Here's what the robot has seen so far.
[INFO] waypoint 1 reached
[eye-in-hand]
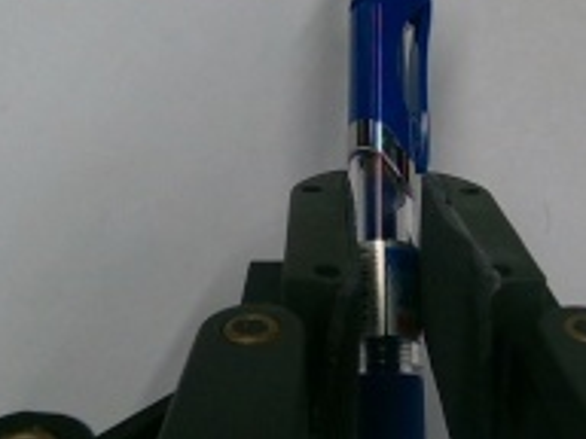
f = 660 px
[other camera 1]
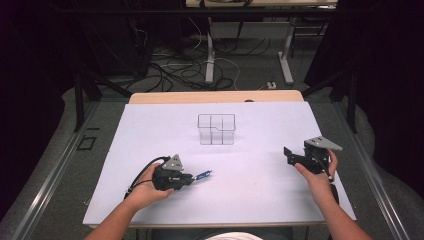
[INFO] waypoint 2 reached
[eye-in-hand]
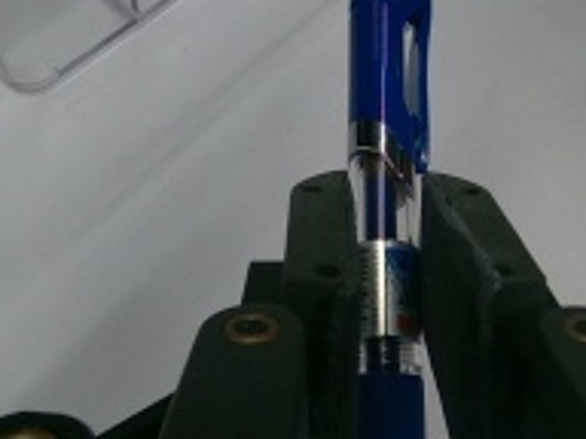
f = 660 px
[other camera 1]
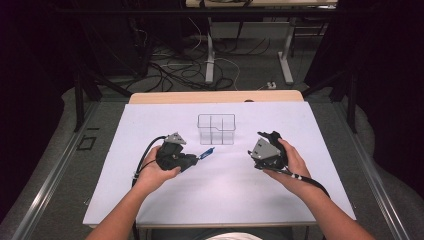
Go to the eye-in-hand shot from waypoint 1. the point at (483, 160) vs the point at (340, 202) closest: The point at (340, 202)
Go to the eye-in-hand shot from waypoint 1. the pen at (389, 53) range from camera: 11 cm
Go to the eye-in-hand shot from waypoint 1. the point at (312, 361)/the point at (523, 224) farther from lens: The point at (523, 224)
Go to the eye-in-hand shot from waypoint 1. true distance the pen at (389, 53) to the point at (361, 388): 5 cm
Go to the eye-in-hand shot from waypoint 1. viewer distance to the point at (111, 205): 14 cm
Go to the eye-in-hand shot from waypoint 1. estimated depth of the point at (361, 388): 9 cm
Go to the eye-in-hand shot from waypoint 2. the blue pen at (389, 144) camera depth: 10 cm
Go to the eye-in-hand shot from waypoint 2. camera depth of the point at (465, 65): 23 cm
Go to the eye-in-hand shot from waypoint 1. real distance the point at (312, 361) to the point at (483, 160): 8 cm
